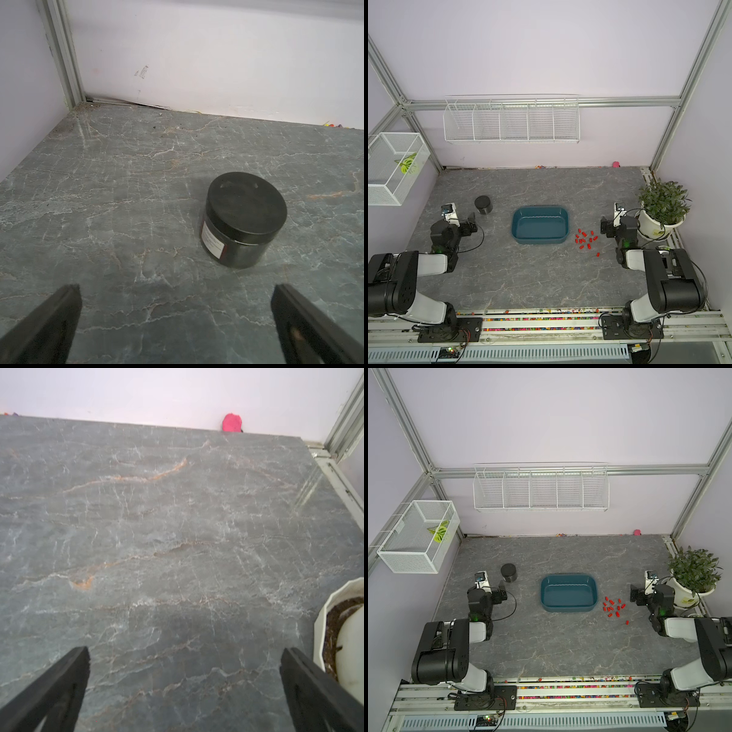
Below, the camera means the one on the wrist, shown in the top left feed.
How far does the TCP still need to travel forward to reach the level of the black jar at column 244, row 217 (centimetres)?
Looks like 8 cm.
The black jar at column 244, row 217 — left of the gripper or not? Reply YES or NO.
NO
